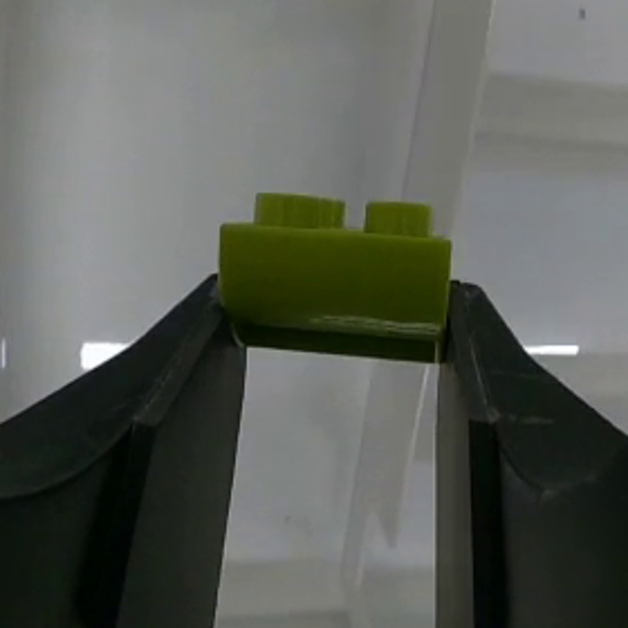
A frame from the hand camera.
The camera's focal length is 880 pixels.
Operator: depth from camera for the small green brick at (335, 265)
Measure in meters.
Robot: 0.12 m
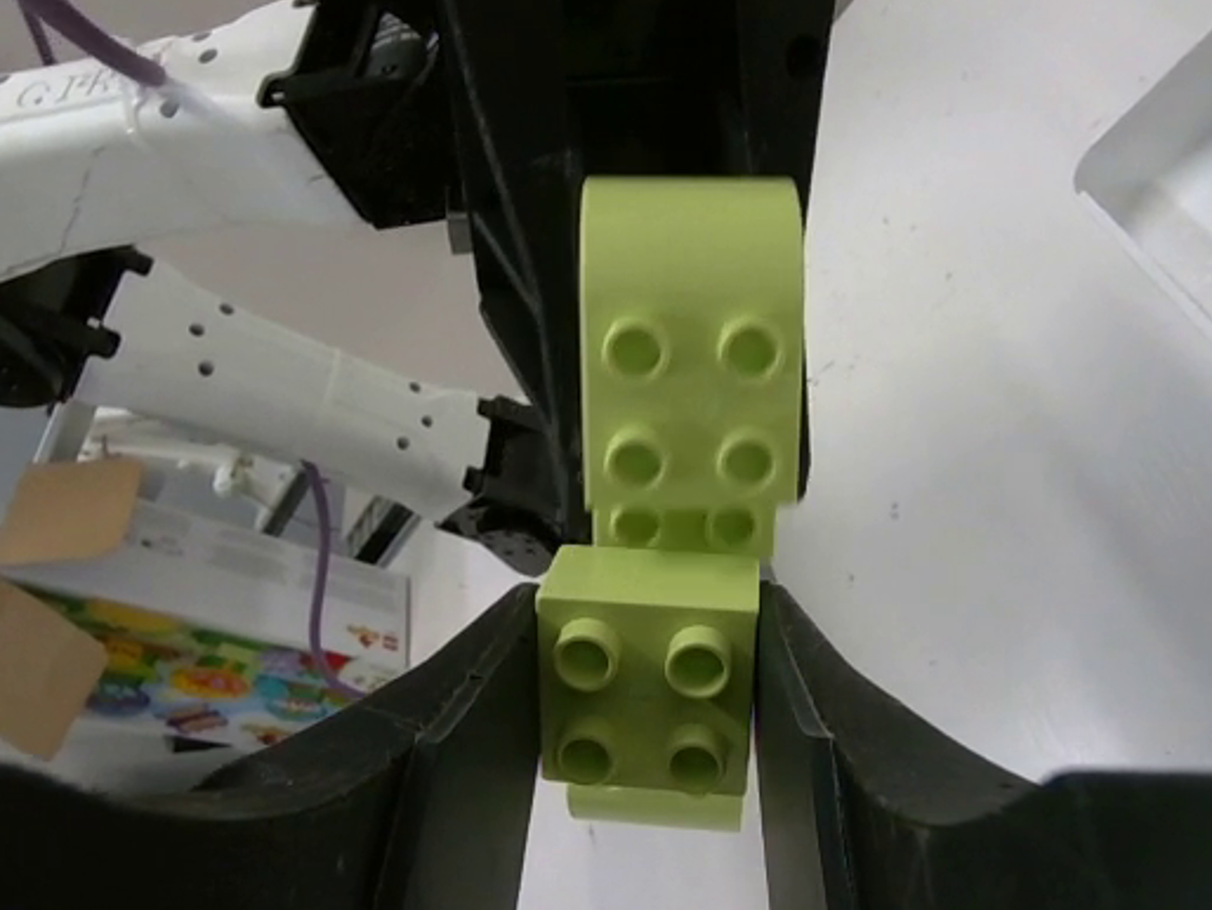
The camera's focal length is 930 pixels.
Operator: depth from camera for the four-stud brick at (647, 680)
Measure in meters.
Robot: 0.13 m
